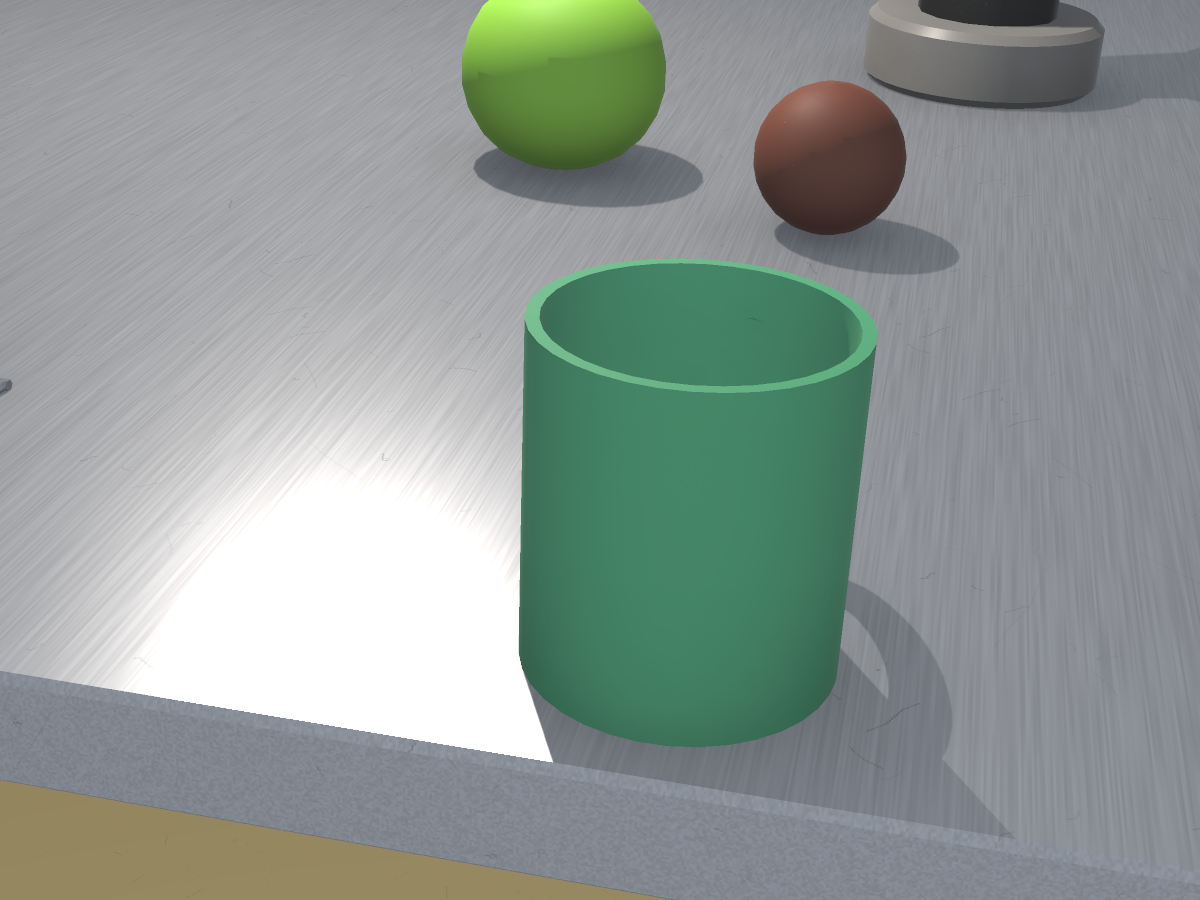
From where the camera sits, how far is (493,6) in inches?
26.30

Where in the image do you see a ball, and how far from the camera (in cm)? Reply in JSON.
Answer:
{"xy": [829, 157], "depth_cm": 60.1}

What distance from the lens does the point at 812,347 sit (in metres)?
0.366

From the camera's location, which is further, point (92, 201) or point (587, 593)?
point (92, 201)

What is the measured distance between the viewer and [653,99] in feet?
2.217

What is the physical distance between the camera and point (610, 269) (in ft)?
1.202

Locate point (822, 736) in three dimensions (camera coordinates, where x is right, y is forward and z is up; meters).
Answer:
(0.047, 0.351, -0.060)

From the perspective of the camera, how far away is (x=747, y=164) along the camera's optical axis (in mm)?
716

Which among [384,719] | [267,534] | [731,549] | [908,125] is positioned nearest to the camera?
[731,549]

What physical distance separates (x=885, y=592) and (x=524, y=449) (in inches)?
4.21

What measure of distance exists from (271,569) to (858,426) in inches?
5.95

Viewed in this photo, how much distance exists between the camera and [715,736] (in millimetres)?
346

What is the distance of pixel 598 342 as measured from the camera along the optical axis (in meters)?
0.373

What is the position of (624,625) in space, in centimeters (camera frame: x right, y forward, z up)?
(0.5, 33.6, -3.5)

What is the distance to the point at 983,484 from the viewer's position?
45.7 centimetres

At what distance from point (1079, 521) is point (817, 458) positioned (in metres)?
0.143

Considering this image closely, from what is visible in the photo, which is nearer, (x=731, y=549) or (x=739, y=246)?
(x=731, y=549)

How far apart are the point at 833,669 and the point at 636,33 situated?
1.208 feet
